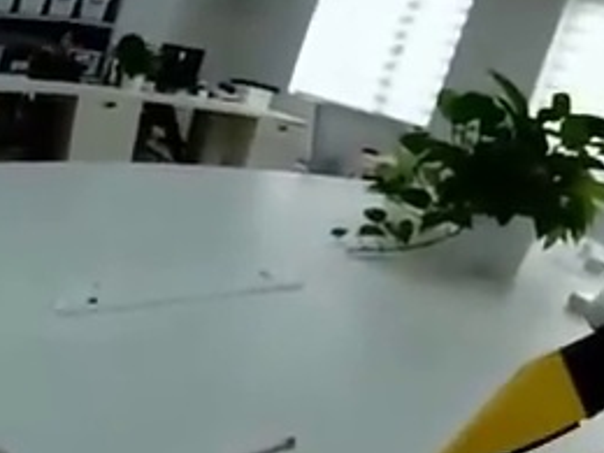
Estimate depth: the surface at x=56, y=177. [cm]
approximately 82.6 centimeters
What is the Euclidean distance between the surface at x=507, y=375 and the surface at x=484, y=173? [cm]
approximately 40.9 centimeters
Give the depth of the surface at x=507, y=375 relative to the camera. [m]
approximately 0.479 meters
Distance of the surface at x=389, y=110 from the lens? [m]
approximately 3.512 meters
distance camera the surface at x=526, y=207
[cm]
approximately 74.7 centimeters
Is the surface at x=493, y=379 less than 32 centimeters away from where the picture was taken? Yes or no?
no
